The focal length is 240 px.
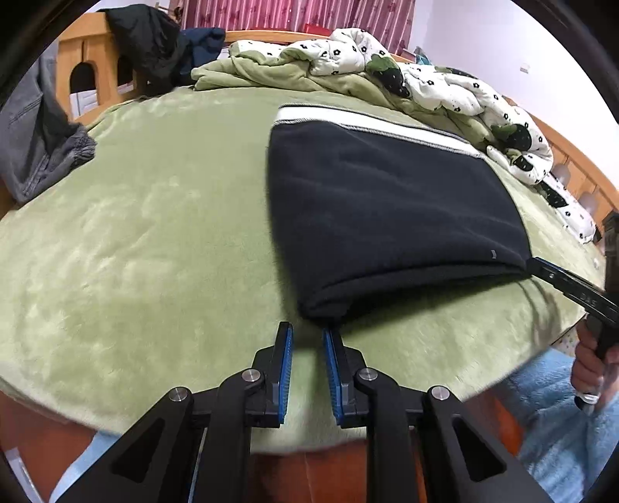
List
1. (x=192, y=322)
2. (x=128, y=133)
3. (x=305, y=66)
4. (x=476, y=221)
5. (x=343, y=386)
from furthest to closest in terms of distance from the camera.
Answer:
1. (x=305, y=66)
2. (x=128, y=133)
3. (x=476, y=221)
4. (x=192, y=322)
5. (x=343, y=386)

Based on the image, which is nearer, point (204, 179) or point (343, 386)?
point (343, 386)

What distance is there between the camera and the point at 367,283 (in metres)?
0.113

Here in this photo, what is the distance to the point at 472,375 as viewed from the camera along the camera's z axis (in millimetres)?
127

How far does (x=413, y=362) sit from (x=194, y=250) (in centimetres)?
15.9

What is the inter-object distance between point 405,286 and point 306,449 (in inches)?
3.92

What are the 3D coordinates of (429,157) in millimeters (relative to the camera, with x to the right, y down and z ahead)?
(150, -135, 238)

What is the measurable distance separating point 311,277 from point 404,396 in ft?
0.235

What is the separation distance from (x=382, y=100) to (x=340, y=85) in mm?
159

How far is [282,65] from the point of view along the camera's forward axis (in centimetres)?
57.4

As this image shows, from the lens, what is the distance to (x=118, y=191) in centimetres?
18.5

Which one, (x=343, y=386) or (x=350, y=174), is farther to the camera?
(x=350, y=174)

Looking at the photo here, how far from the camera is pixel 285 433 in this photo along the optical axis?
0.098 metres

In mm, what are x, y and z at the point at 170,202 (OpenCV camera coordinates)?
(-119, -59, 180)

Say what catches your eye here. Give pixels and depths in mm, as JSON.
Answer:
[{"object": "green bed", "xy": [155, 232], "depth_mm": 154}, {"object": "folded black pants", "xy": [387, 209], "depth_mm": 153}]

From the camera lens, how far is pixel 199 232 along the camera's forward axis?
0.161 m

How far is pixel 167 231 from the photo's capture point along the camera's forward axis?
156mm

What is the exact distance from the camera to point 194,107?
0.416 metres
